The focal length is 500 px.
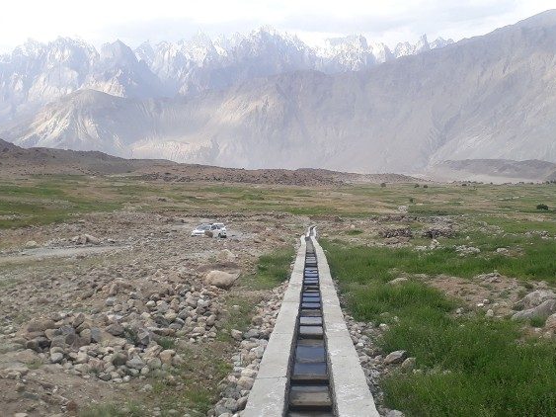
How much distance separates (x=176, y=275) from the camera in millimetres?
21874

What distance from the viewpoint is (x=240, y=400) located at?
1094cm

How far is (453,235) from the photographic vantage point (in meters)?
38.9

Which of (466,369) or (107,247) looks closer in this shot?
(466,369)

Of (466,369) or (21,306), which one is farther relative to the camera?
(21,306)

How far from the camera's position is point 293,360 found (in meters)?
14.2

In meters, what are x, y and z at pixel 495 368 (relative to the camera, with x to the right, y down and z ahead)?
(4.72, 3.46, 10.58)

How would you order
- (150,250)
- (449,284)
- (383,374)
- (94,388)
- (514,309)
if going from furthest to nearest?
(150,250) > (449,284) > (514,309) > (383,374) > (94,388)

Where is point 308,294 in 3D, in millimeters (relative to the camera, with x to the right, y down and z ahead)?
(1348, 3766, 21692)

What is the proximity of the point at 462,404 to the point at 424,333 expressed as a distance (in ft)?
14.4

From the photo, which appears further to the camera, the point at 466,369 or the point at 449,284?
the point at 449,284

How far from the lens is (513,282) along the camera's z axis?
63.7 feet

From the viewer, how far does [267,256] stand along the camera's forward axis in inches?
1239

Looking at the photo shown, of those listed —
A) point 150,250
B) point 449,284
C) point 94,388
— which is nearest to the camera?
point 94,388

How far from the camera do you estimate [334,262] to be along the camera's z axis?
2971 centimetres

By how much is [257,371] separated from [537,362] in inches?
258

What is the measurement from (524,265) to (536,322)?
855 cm

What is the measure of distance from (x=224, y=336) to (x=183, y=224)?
44286 millimetres

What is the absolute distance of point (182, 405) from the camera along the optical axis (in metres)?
10.5

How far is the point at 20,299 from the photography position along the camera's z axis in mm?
17740

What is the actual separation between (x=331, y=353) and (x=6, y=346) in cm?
787

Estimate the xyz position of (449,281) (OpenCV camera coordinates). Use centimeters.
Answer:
(735, 311, 2095)

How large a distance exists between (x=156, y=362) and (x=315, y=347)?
5288 mm
